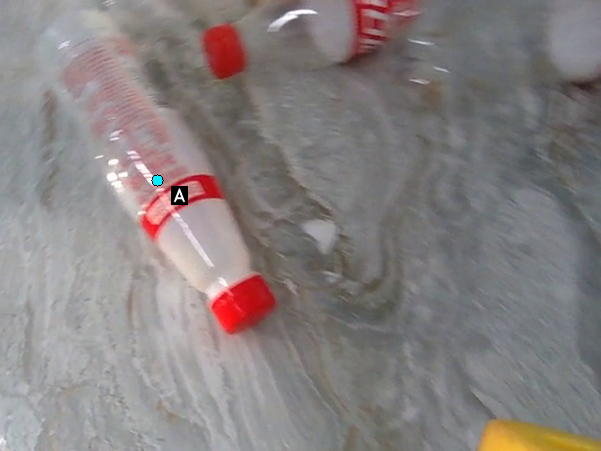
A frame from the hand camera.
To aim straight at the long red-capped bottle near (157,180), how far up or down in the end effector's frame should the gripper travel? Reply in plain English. Roughly 0.5 centimetres up.
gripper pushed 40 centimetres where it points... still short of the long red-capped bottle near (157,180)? no
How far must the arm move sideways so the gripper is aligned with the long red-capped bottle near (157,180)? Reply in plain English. Maybe 3.6 centimetres left.
